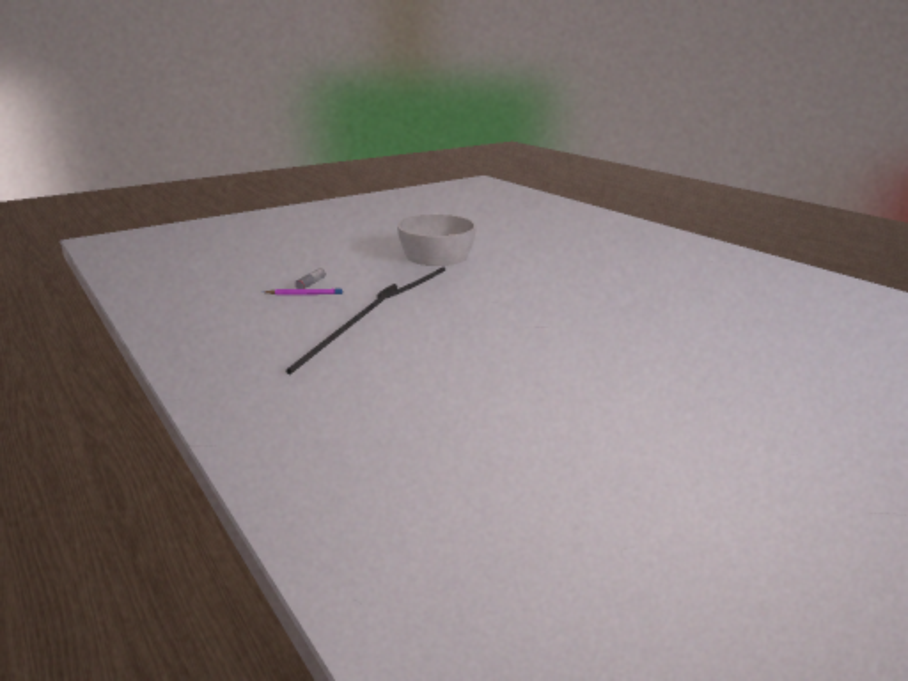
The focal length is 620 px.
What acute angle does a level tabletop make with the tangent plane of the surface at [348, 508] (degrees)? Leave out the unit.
0
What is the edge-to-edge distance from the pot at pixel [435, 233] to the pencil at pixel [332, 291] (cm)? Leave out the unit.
13.7
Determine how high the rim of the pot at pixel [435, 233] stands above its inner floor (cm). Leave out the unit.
4.4
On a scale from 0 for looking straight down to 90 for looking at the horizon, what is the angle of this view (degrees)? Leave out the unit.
63
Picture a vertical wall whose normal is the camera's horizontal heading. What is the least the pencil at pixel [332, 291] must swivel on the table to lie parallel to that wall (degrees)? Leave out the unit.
3
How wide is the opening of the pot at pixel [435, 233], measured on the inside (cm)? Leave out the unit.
10.8
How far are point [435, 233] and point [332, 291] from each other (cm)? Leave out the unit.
24.0
